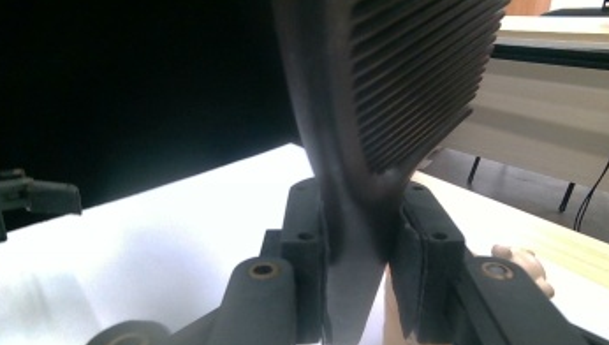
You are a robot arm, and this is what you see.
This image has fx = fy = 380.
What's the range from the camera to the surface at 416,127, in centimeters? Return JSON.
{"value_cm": 7.2}
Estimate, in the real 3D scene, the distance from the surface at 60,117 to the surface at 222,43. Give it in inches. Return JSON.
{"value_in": 20.7}
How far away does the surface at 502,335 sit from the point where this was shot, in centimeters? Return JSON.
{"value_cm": 5.3}
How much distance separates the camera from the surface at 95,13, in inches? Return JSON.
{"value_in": 41.5}
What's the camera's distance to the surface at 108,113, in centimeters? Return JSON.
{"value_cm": 110.1}
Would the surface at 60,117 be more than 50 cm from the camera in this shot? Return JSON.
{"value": true}
